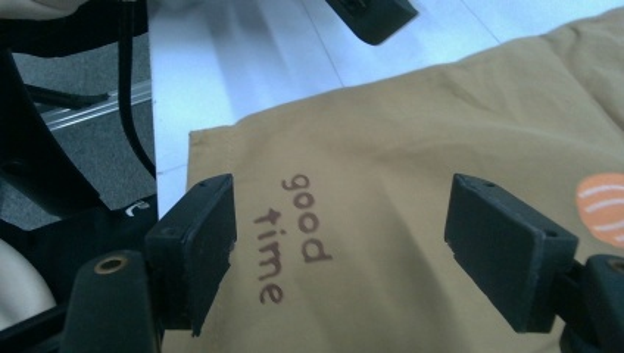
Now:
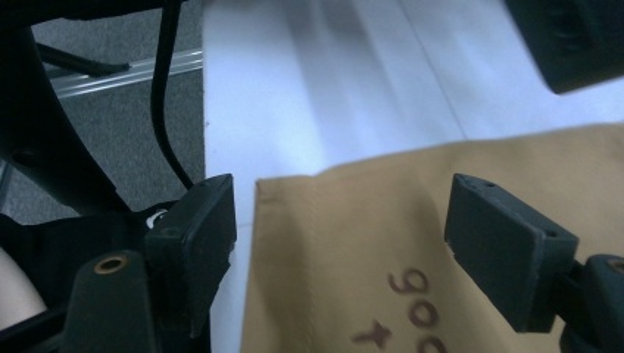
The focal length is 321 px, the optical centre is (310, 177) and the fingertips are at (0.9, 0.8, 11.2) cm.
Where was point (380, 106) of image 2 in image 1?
[277, 76]
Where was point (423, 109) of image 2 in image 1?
[310, 72]
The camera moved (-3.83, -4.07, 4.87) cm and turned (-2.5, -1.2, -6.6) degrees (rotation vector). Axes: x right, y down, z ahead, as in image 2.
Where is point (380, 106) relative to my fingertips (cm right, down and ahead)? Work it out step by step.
Same point in image 1: (277, 76)
Lens distortion: small
With the camera's turn undone = (277, 76) rotated by (2.5, 1.2, 6.6) degrees = (296, 58)
Disparity in x = 296 - 380 = -84 px
Pixels from centre = 296 - 310 = -14 px
Depth = (focal length * move right - pixels from centre * move ahead) / disparity = (321 * (-3.83) - (-14) * 4.87) / (-84) = (-1229.43 - (-68.18)) / (-84) = -1161.25 / (-84) = 13.8 cm
Right of the camera = (x - centre x) * depth / focal length = (380 - 310) * 13.8 / 321 = 3.0 cm
Down from the camera = (y - centre y) * depth / focal length = (106 - 177) * 13.8 / 321 = -3.1 cm
Offset = (right, down, depth) - fingertips = (3.0, -3.1, 13.8) - (0.9, 0.8, 11.2) = (2.1, -3.9, 2.6) cm
If I closed now, would that point be between the fingertips? no
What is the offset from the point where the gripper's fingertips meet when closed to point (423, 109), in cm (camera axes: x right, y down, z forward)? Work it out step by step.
Same point in image 1: (310, 72)
Lens distortion: small
With the camera's turn undone = (310, 72) rotated by (2.5, 1.2, 6.6) degrees = (330, 57)
Disparity in x = 330 - 423 = -93 px
Pixels from centre = 330 - 310 = 20 px
Depth = (focal length * move right - pixels from centre * move ahead) / disparity = (321 * (-3.83) - 20 * 4.87) / (-93) = (-1229.43 - 97.4) / (-93) = -1326.83 / (-93) = 14.3 cm
Right of the camera = (x - centre x) * depth / focal length = (423 - 310) * 14.3 / 321 = 5.0 cm
Down from the camera = (y - centre y) * depth / focal length = (109 - 177) * 14.3 / 321 = -3.0 cm
Offset = (right, down, depth) - fingertips = (5.0, -3.0, 14.3) - (0.9, 0.8, 11.2) = (4.1, -3.8, 3.1) cm
If I closed now, would that point be between the fingertips? no
